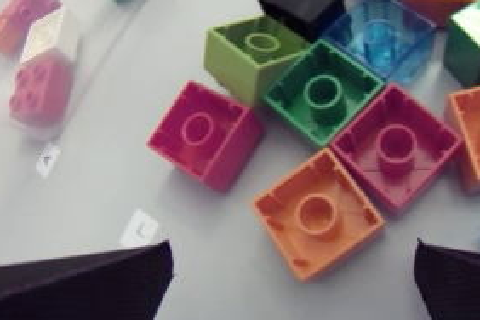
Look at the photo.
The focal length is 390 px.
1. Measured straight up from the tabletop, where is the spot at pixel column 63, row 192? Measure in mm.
0
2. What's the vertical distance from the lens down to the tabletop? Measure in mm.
139
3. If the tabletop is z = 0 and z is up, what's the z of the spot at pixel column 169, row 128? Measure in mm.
20
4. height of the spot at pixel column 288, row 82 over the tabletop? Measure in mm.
20
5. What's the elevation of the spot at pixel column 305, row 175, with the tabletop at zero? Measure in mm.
20
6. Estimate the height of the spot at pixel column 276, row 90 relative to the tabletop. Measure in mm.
21
